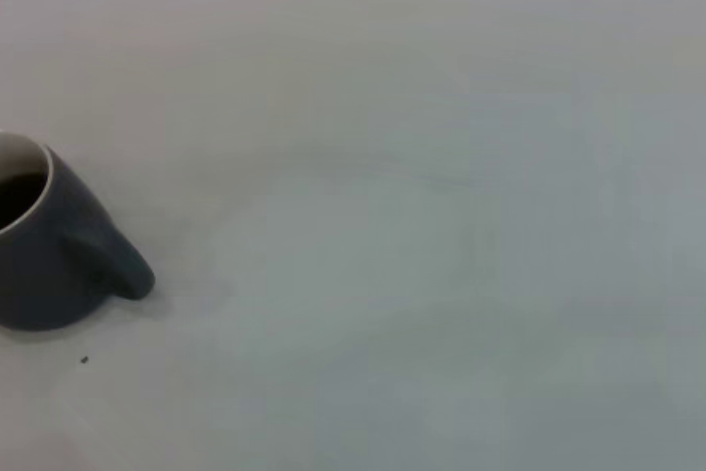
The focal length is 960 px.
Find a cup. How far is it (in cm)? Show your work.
Pixel: (45, 252)
Edge pixels: (57, 157), (57, 327)
Size in pixels = 327 - 157 = 170 px
True size: about 10.1 cm
Distance from the camera = focal length * true size / size in pixels = 960 * 10.1 / 170 = 57.0 cm
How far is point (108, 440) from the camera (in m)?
0.536
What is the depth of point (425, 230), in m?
0.592
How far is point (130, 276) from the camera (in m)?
0.564
